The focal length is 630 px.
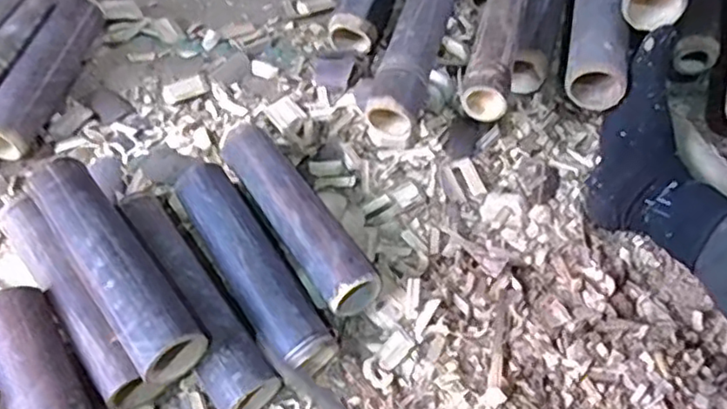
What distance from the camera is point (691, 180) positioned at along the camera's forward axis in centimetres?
67.7

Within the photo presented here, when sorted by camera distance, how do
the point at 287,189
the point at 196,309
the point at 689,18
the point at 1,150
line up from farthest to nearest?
1. the point at 689,18
2. the point at 1,150
3. the point at 287,189
4. the point at 196,309

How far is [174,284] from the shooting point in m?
0.62

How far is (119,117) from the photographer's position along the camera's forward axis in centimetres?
82.3

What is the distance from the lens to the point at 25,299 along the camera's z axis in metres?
0.60

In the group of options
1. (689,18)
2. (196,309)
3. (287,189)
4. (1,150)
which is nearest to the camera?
(196,309)

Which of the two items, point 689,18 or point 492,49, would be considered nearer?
point 492,49

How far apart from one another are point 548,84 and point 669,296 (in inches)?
13.10

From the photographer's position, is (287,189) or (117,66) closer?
(287,189)

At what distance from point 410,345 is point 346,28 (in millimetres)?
445

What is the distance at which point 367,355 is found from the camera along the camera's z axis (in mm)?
636

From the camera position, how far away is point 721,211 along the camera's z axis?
63.6 centimetres

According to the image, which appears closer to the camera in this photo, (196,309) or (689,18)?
(196,309)

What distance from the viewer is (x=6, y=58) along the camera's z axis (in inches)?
32.23

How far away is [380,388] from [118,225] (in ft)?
0.99

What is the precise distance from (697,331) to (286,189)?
0.46 meters

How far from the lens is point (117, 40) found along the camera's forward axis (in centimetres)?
90.9

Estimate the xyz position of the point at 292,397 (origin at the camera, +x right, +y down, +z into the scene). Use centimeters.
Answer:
(-6.9, 18.6, 61.1)

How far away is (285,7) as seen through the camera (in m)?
0.97

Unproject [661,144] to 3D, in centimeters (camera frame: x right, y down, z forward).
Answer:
(33.7, -6.8, 70.9)

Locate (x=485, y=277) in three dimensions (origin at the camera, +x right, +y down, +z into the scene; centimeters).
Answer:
(13.3, 8.0, 69.0)

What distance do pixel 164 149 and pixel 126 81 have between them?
6.09 inches

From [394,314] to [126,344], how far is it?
259 millimetres
